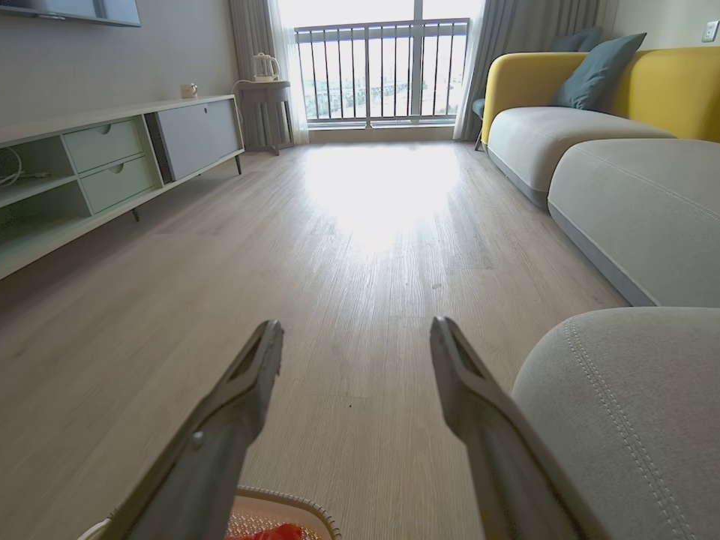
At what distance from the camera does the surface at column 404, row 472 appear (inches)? Somewhere near 24.9 inches.
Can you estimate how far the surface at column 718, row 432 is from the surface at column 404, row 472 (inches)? Best guess: 18.2 inches.
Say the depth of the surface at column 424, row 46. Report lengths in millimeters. 3299 millimeters.
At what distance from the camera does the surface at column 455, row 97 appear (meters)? 3.419 meters, roughly.
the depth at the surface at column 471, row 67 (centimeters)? Roughly 306.3 centimeters from the viewpoint.
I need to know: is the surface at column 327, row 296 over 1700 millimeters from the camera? Nope.
